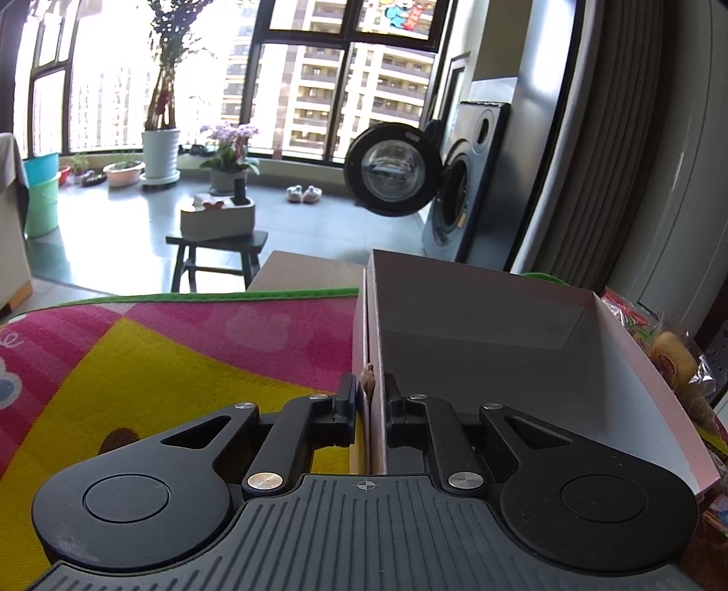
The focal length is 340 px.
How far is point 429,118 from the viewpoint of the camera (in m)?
2.169

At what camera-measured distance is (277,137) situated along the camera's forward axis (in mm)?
2326

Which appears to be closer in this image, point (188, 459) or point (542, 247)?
point (188, 459)

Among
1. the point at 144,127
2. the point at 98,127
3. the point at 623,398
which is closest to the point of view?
the point at 623,398

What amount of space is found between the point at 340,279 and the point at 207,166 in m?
2.121

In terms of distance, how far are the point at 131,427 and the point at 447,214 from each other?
61.87 inches

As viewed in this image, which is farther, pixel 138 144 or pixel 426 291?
pixel 138 144

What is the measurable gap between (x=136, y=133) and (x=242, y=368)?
3074 mm

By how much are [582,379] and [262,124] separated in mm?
2626

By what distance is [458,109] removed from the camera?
143.9 cm

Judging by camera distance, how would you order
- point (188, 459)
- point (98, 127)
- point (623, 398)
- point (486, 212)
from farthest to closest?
point (98, 127), point (486, 212), point (623, 398), point (188, 459)

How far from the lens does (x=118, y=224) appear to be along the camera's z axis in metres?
1.485

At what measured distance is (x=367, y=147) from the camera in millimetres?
1592

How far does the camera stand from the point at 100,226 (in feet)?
4.724

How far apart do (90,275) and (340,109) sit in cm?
194.1

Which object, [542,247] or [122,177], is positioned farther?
[122,177]

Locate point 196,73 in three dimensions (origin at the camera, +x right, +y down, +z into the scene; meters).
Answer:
(-1.266, -1.710, 1.921)

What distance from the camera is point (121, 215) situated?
1582 millimetres

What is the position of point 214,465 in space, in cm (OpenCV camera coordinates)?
(-3.2, 3.5, 6.1)

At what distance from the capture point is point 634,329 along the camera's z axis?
0.238 metres

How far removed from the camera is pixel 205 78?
1.958m

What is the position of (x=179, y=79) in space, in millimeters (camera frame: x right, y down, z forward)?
(-1346, -1602, 1824)

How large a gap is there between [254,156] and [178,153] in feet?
2.049
